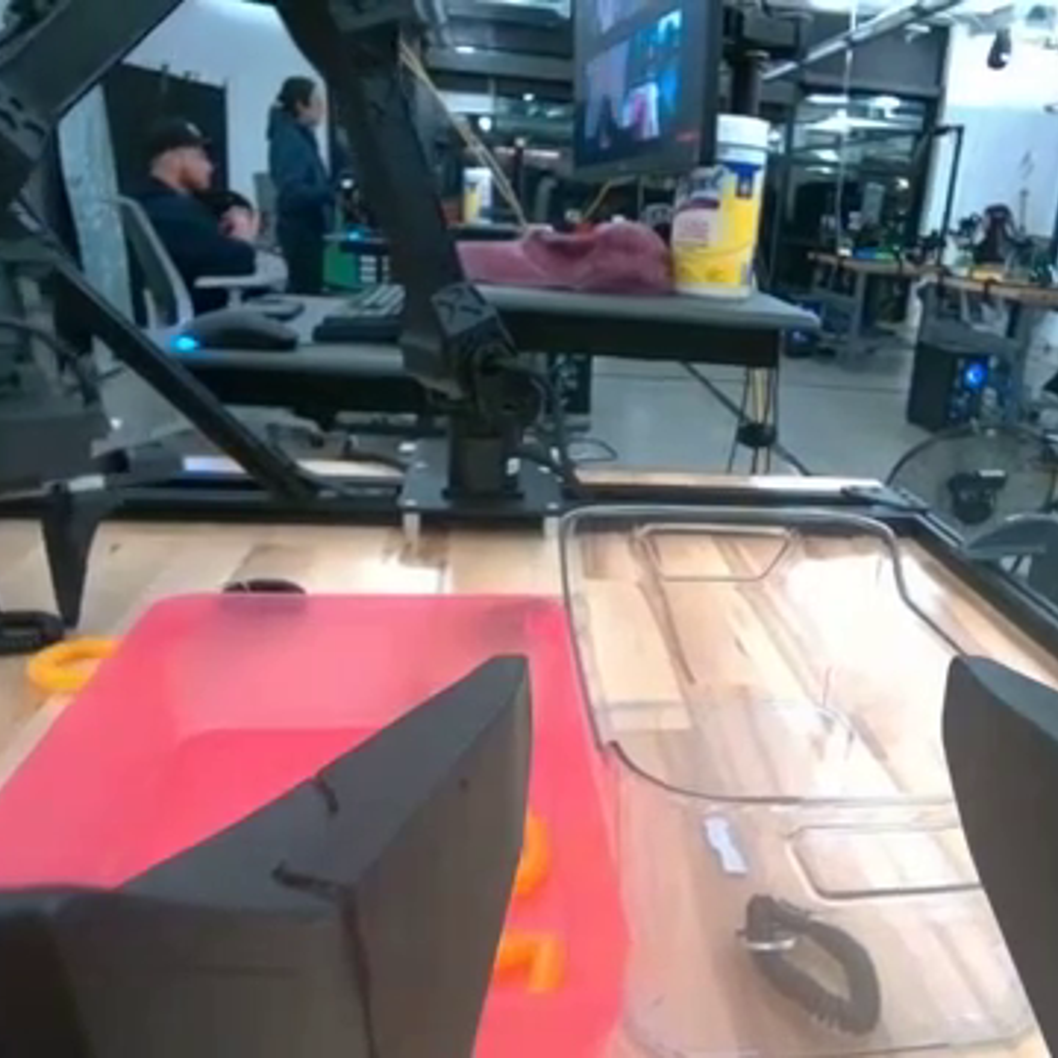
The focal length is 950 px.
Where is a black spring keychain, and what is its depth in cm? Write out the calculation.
Position in the image: (777, 924)
Endpoints: (746, 920), (881, 1009)
Apparent size = √((881 − 746)² + (1009 − 920)²) = 162 px
Physical size ≈ 5.7 cm
Depth = focal length × physical size / apparent size = 950 × 5.7 / 162 = 33.4 cm
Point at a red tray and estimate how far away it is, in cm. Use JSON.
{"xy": [257, 680], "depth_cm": 44.4}
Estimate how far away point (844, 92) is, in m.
5.07
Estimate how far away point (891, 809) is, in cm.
43.6
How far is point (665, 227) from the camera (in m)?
1.27
